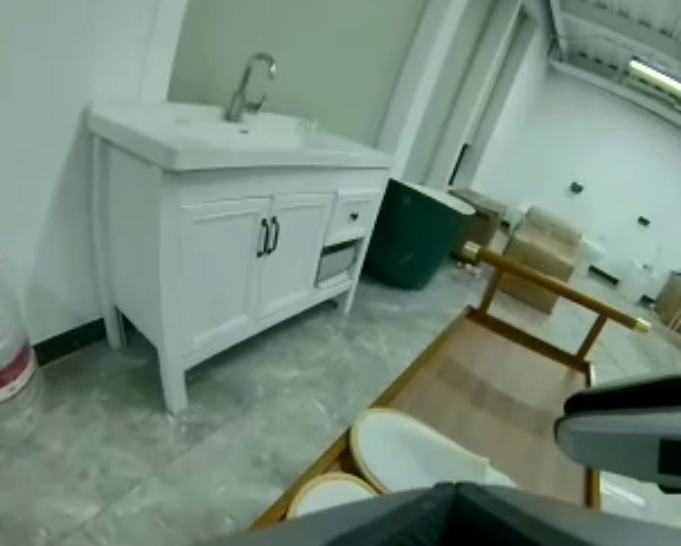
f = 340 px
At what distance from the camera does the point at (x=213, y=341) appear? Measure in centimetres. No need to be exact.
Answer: approx. 107 cm
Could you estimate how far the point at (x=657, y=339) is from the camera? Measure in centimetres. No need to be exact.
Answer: approx. 244 cm
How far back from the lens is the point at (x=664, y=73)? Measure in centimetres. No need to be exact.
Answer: approx. 231 cm
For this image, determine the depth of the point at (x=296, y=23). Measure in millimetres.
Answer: approx. 1403 mm
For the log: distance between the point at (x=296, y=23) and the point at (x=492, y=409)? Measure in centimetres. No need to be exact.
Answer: approx. 168 cm
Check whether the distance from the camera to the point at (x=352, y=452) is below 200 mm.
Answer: nope
